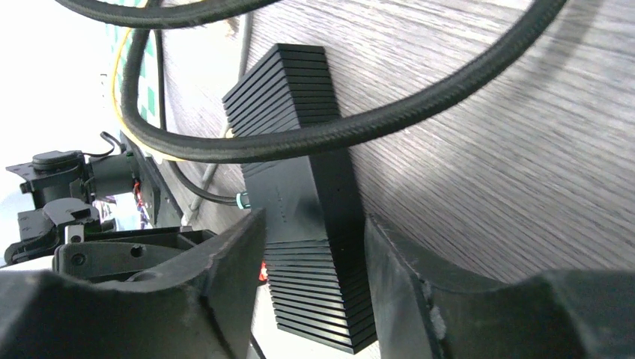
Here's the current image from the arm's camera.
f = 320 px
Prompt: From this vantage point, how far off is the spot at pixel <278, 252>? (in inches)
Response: 6.7 inches

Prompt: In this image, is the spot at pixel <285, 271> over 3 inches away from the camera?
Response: yes

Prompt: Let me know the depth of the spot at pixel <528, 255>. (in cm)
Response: 10.3 centimetres

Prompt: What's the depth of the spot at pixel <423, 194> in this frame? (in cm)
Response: 12.9 centimetres

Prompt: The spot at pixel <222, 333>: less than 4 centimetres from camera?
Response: no

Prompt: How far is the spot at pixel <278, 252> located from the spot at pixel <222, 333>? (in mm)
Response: 88 millimetres

